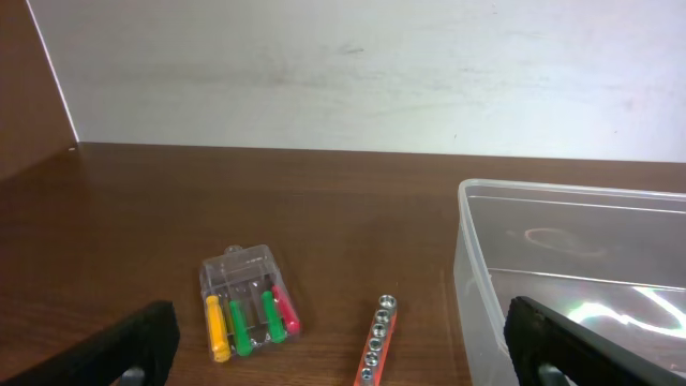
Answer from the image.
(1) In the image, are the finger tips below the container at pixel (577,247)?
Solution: Yes
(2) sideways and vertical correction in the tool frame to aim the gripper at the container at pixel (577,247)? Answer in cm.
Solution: Right: 22.4 cm, down: 11.8 cm
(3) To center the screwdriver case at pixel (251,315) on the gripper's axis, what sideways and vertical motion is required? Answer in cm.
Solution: Left: 8.0 cm, down: 15.5 cm
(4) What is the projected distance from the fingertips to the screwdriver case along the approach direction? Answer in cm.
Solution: 15.4 cm
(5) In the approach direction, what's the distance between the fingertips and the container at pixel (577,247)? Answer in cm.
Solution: 20.4 cm
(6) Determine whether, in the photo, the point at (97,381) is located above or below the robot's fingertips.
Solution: Below
